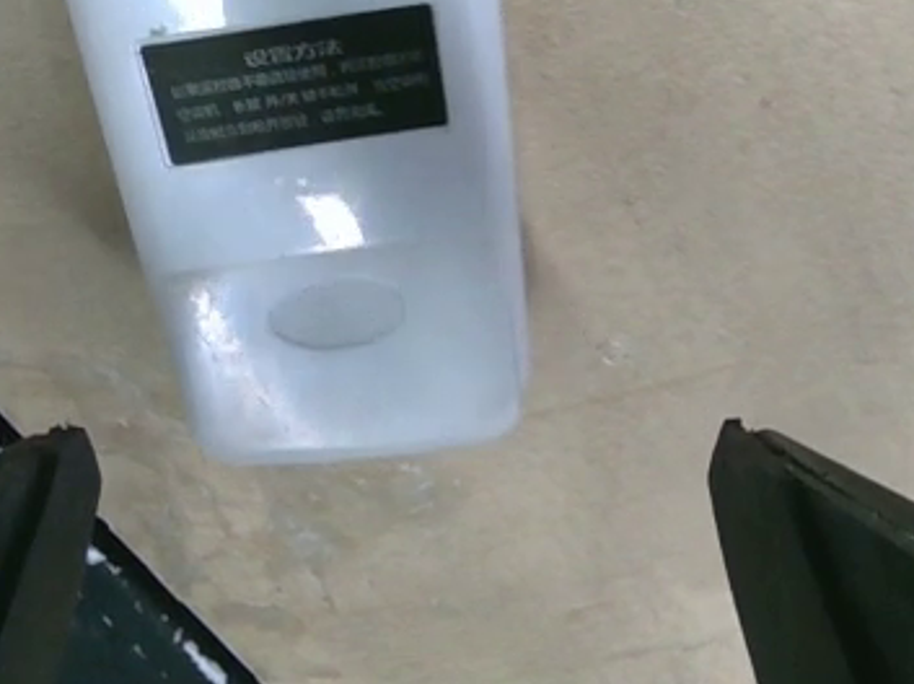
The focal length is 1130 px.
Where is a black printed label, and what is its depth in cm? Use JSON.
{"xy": [319, 81], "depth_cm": 14.3}
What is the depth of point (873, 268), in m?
0.182
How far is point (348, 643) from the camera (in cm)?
22.4
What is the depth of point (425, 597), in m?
0.218
